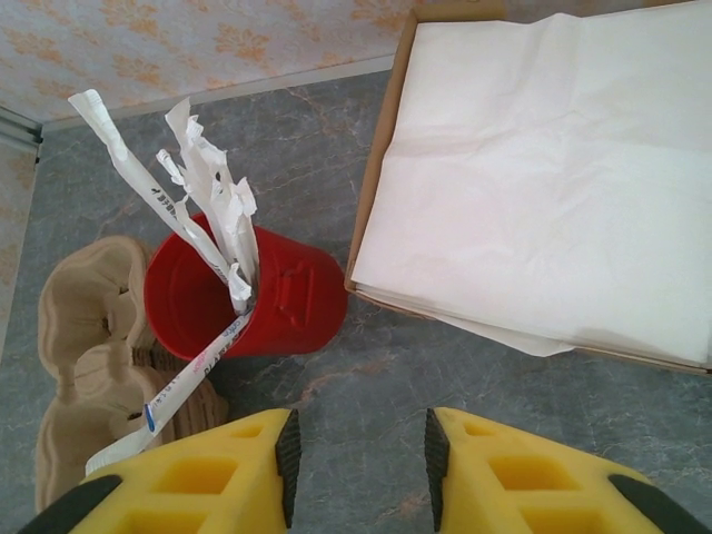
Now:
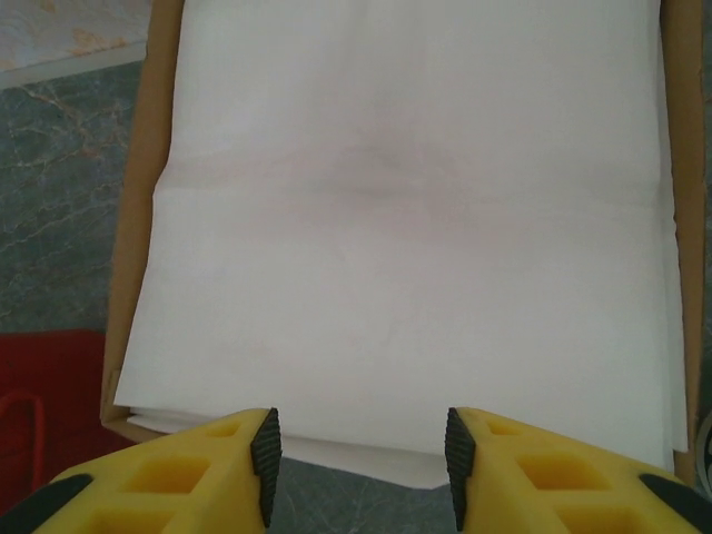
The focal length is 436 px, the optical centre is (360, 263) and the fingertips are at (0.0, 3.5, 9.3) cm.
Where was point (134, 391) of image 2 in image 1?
[361, 275]
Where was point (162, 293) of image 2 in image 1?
[382, 221]
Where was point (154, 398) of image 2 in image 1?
[372, 281]
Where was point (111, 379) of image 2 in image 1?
[351, 265]
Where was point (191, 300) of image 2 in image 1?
[400, 227]
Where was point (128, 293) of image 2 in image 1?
[362, 219]
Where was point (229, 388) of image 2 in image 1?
[420, 281]
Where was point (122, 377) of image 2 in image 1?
[356, 266]
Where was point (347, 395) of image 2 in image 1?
[497, 294]
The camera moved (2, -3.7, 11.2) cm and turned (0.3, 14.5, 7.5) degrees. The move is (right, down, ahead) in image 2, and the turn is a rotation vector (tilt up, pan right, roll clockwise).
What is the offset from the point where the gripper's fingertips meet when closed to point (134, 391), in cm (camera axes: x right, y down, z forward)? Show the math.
Match in image 1: (361, 275)
Lens distortion: small
With the camera's turn undone = (361, 275) rotated by (-0.3, -14.5, -7.5) degrees = (250, 285)
Disparity in x = 250 − 134 = 116 px
Pixels from centre = 250 − 360 = -110 px
Depth = (focal length × move right − pixels from centre × move ahead) / disparity = (436 × 2 − (-110) × 11.2) / 116 = (872 − (-1232)) / 116 = 2104 / 116 = 18.1 cm
Right of the camera = (x − centre x) × depth / focal length = (134 − 360) × 18.1 / 436 = -9.4 cm
Down from the camera = (y − centre y) × depth / focal length = (391 − 263) × 18.1 / 436 = 5.3 cm
From the fingertips = (right, down, depth) − fingertips = (-9.4, 5.3, 18.1) − (0.0, 3.5, 9.3) = (-9.4, 1.8, 8.8) cm
Between the fingers? no
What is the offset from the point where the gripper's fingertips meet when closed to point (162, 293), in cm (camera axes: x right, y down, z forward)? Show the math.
Match in image 1: (382, 221)
Lens distortion: small
With the camera's turn undone = (382, 221) rotated by (-0.3, -14.5, -7.5) degrees = (265, 227)
Disparity in x = 265 − 162 = 103 px
Pixels from centre = 265 − 360 = -95 px
Depth = (focal length × move right − pixels from centre × move ahead) / disparity = (436 × 2 − (-95) × 11.2) / 103 = (872 − (-1064)) / 103 = 1936 / 103 = 18.8 cm
Right of the camera = (x − centre x) × depth / focal length = (162 − 360) × 18.8 / 436 = -8.5 cm
Down from the camera = (y − centre y) × depth / focal length = (293 − 263) × 18.8 / 436 = 1.3 cm
From the fingertips = (right, down, depth) − fingertips = (-8.5, 1.3, 18.8) − (0.0, 3.5, 9.3) = (-8.5, -2.2, 9.5) cm
Between the fingers? no
